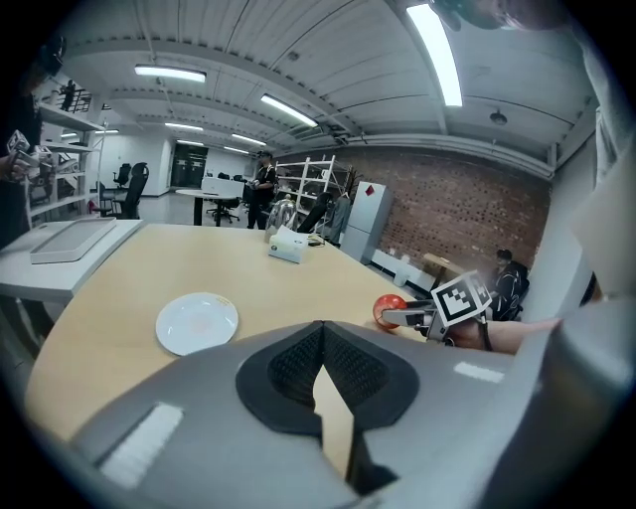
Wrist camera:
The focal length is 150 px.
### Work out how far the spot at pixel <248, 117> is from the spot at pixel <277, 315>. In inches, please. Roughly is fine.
Approximately 178 inches.

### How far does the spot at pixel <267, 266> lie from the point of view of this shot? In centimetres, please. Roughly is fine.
Estimated at 48 centimetres.

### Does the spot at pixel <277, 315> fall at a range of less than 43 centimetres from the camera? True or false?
true

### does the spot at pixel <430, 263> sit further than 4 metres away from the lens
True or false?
false

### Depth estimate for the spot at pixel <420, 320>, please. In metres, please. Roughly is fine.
I'd estimate 0.23 metres.

